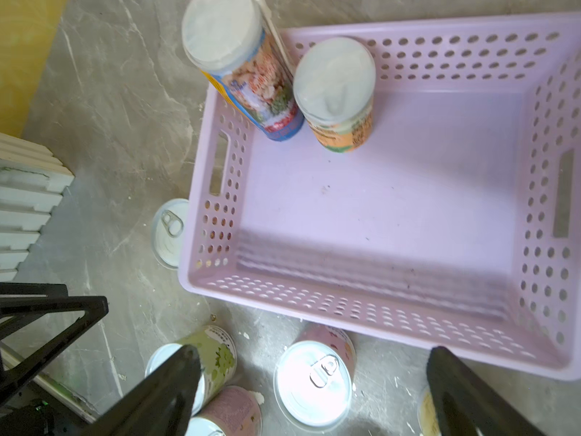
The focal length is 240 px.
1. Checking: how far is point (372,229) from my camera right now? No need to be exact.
283 millimeters.
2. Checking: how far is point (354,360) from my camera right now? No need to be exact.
259 millimeters.
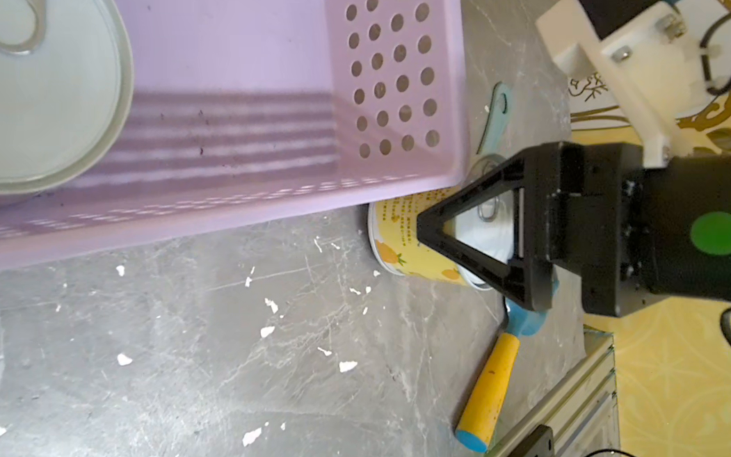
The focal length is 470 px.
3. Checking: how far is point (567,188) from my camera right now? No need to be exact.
213 millimeters.
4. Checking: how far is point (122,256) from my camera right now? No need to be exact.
196 millimeters.
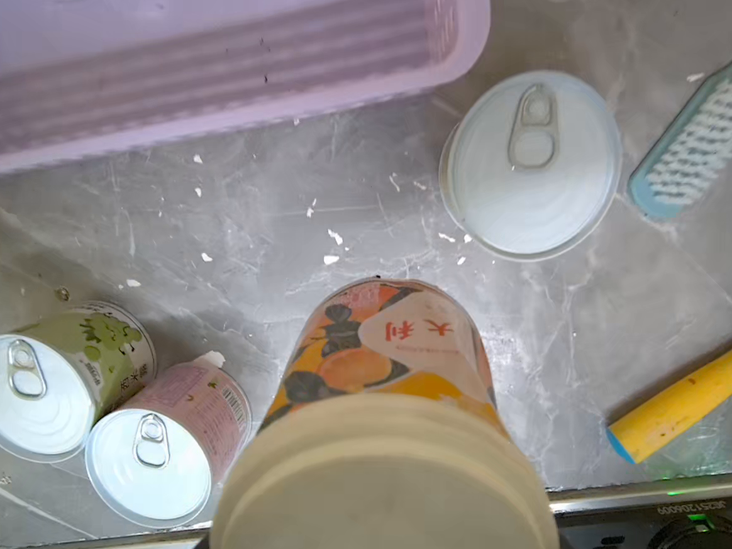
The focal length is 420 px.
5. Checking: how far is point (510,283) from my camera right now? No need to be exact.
265 millimeters.
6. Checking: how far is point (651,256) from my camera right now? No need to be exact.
254 millimeters.
